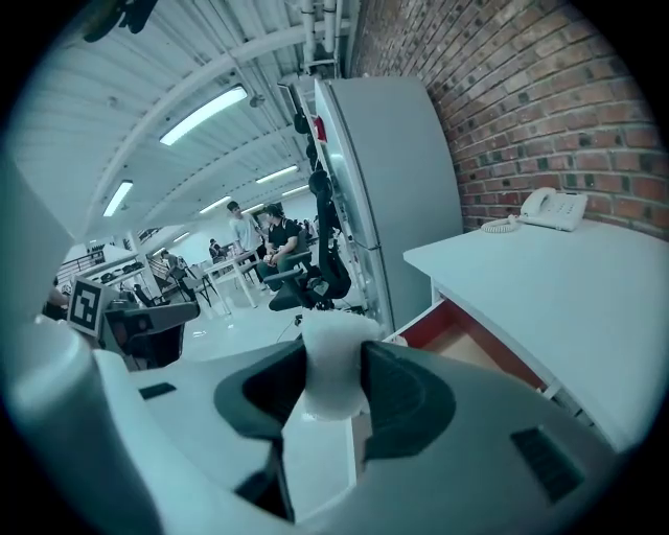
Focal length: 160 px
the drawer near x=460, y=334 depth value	32 cm
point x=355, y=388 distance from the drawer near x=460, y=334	39 cm
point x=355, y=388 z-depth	9 cm
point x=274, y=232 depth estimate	212 cm
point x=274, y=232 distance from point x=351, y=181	178 cm
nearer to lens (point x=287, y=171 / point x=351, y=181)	point x=351, y=181
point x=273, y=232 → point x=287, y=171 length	236 cm
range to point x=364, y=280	115 cm
